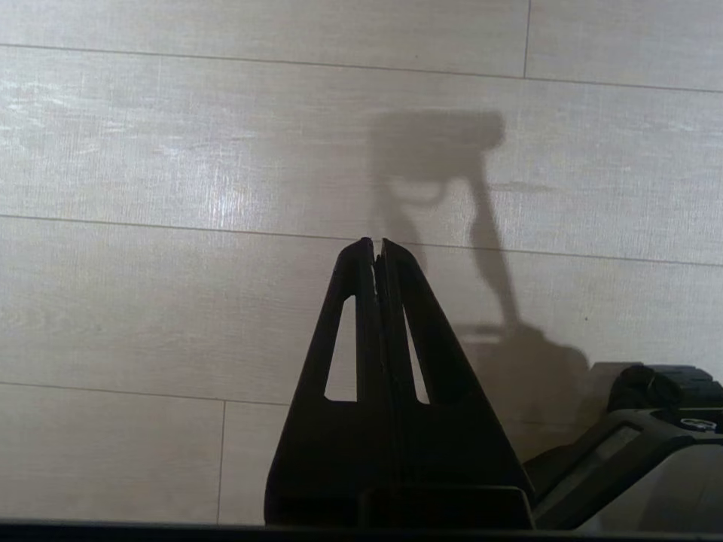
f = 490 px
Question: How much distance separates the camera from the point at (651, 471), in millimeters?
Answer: 330 mm.

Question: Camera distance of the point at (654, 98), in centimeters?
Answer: 57.6 cm.

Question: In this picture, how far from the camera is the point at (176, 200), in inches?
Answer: 21.8 in.

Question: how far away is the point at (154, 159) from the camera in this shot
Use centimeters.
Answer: 55.2 cm.

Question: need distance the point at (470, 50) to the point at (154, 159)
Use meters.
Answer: 0.382 m.

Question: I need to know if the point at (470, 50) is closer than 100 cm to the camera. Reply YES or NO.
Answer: YES.

